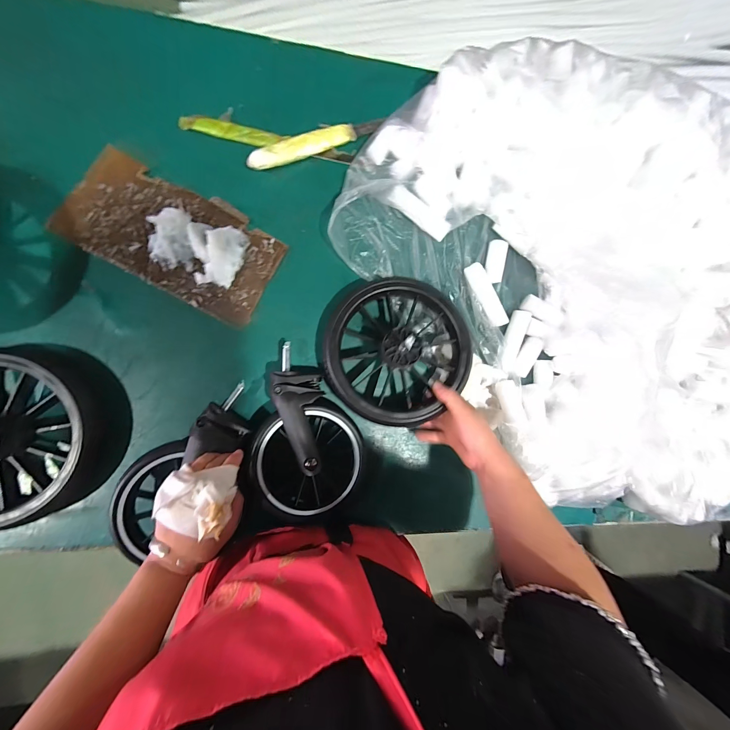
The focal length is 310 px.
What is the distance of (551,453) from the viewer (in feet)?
1.717

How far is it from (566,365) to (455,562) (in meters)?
1.089

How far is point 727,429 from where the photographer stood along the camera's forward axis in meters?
0.537

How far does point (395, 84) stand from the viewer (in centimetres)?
56.5

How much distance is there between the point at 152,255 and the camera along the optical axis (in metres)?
0.464

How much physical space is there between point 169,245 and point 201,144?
17.5 cm

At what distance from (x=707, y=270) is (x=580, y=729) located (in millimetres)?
727

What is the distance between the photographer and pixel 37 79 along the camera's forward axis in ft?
1.513

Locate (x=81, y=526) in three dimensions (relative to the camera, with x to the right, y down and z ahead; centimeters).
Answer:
(-39.9, 22.7, 44.1)

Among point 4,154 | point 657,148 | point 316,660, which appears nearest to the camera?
point 316,660

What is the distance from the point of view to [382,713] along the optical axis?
0.168 metres

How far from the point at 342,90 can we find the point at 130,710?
0.829 meters

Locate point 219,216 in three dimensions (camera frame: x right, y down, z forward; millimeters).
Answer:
(-225, -230, 486)

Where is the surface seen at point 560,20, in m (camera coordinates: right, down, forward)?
(0.639, -1.122, 1.022)

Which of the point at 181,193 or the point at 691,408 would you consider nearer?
the point at 181,193

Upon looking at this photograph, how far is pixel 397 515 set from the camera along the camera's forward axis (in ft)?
1.719

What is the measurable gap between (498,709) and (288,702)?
12.2 centimetres

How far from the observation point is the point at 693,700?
0.641 meters

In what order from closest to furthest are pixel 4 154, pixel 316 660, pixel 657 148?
pixel 316 660, pixel 4 154, pixel 657 148

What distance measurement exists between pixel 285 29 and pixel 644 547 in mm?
2473

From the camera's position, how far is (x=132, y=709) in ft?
0.640

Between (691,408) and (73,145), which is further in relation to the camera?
(691,408)

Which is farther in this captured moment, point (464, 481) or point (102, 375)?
point (464, 481)
